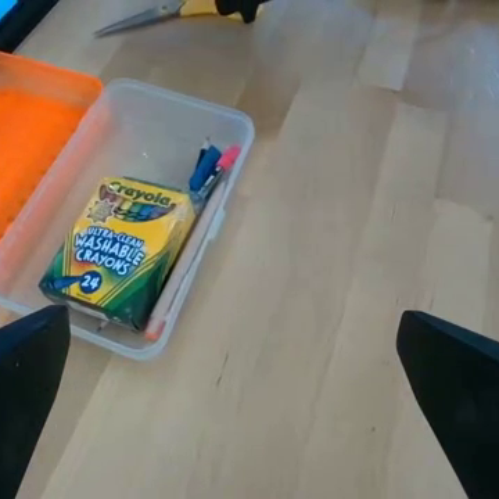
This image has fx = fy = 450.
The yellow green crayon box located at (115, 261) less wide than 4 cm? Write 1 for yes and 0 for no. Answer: 0
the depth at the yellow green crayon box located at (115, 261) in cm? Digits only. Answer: 30.1
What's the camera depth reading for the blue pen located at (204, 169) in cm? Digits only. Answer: 36.3
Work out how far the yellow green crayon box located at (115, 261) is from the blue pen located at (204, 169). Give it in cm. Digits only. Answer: 11.3
